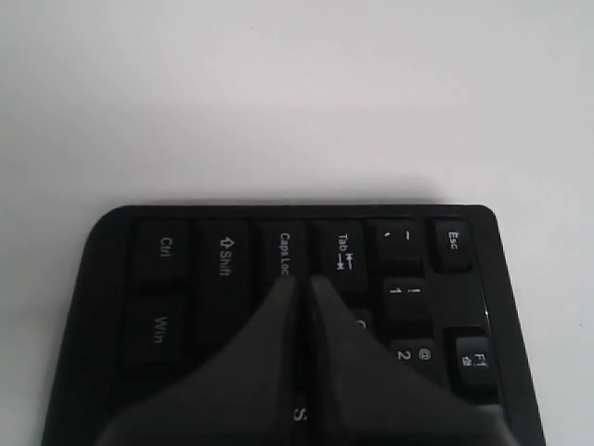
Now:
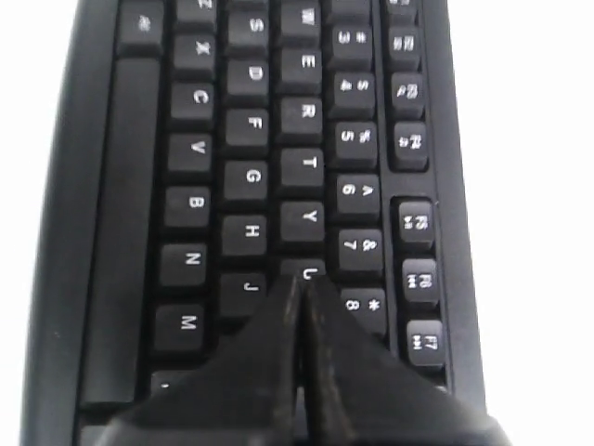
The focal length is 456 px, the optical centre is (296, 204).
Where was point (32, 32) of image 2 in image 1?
out of view
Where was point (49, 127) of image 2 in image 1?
out of view
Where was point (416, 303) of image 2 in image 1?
moved
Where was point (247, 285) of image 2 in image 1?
out of view
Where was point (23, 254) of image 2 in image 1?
out of view
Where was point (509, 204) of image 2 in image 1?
out of view
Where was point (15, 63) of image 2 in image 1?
out of view
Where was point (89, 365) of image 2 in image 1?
out of view
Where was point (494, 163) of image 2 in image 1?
out of view
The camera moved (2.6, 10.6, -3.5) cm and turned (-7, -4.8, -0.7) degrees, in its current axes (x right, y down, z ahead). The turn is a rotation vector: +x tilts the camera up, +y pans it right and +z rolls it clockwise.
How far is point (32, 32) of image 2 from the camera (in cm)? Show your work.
Same point in image 1: out of view, so can't triangulate
Depth by eye ≈ 18.1 cm
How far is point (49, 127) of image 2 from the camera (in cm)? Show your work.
Same point in image 1: out of view, so can't triangulate
Depth by eye ≈ 17.2 cm
